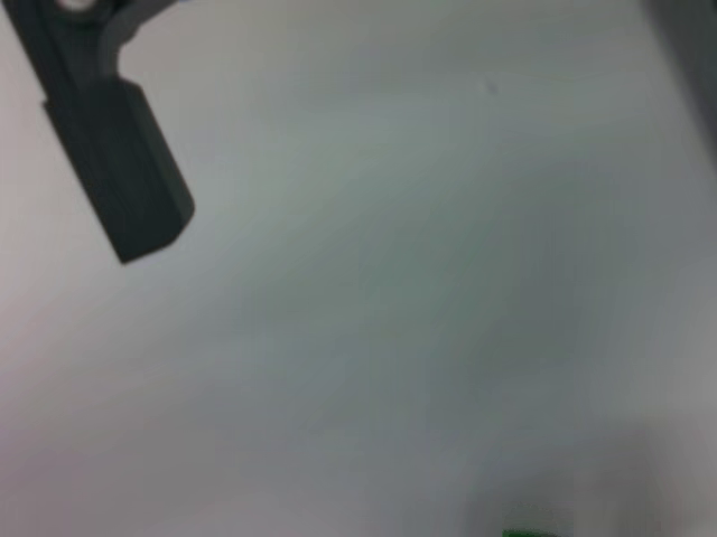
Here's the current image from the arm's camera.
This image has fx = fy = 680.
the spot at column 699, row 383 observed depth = 0.21 m
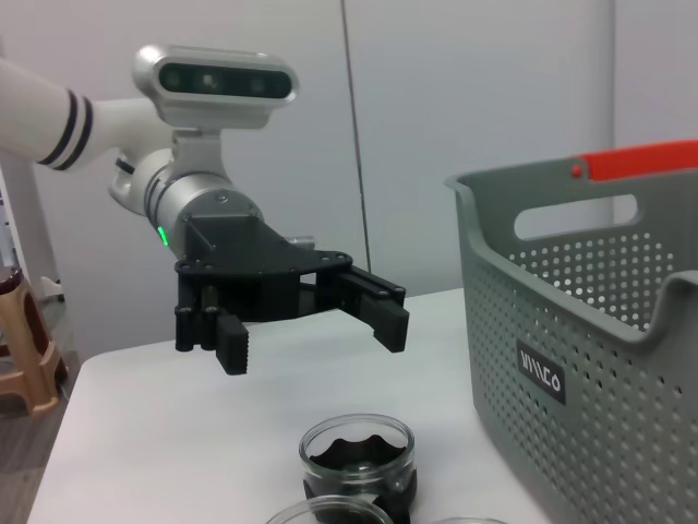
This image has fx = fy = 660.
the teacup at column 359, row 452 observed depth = 0.46 m
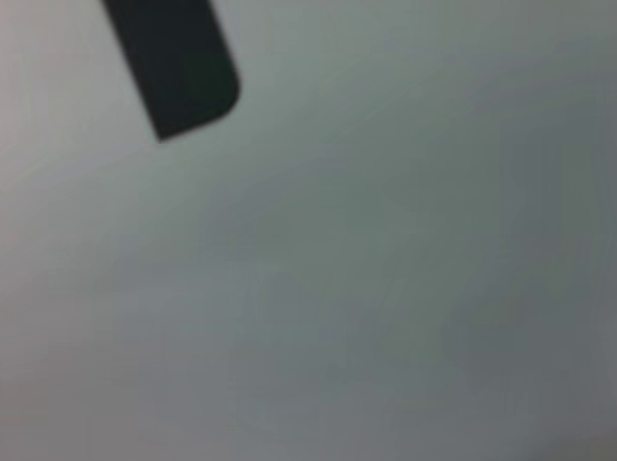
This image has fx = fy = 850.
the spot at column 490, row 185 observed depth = 0.23 m
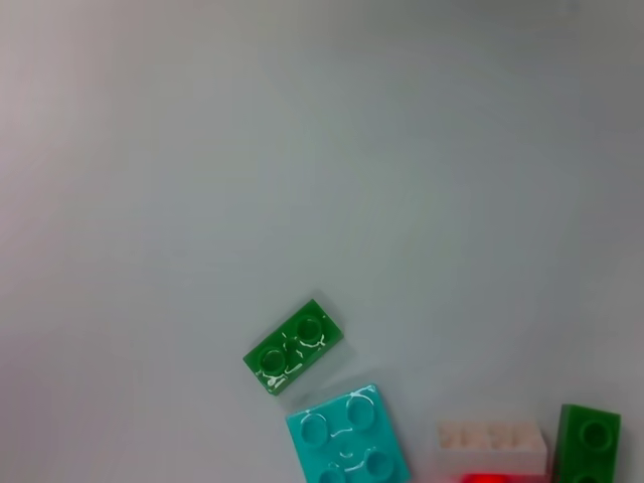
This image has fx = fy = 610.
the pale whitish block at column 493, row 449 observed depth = 0.19 m
